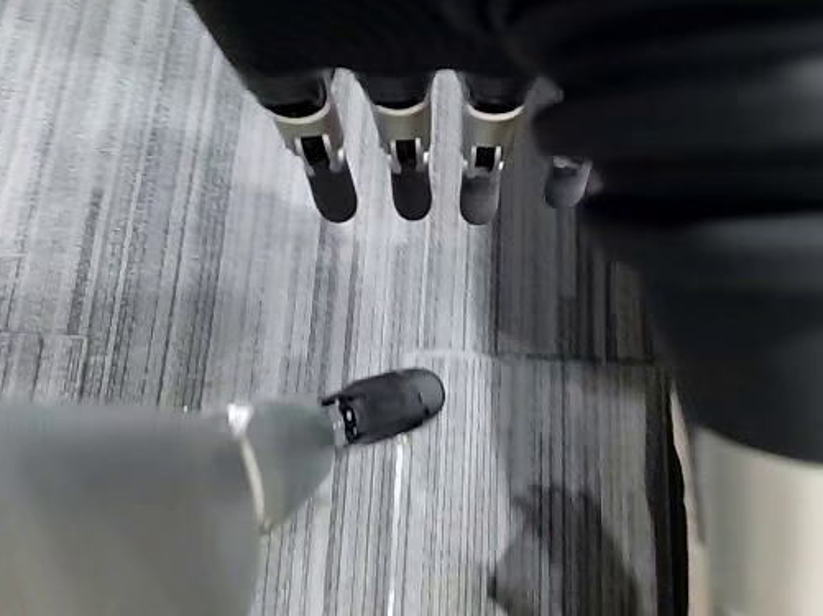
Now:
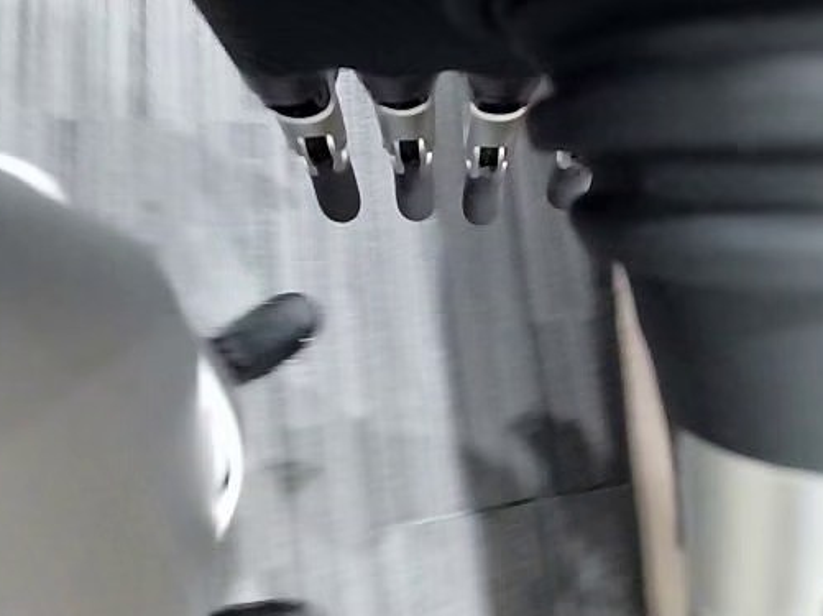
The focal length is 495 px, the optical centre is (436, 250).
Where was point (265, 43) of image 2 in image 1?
on the gripper
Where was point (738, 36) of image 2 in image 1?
on the gripper
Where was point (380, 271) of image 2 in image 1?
[391, 331]
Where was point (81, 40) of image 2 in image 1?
[148, 49]
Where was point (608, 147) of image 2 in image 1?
on the gripper
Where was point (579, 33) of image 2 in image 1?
on the gripper
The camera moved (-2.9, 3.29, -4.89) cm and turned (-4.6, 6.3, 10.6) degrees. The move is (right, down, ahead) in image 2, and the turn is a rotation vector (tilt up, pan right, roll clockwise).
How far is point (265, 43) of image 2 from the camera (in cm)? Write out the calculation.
Match in image 1: it moves with the camera, so can't triangulate
Depth ≈ 8.3 cm
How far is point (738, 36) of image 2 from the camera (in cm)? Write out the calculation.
Match in image 1: it moves with the camera, so can't triangulate
Depth ≈ 4.9 cm
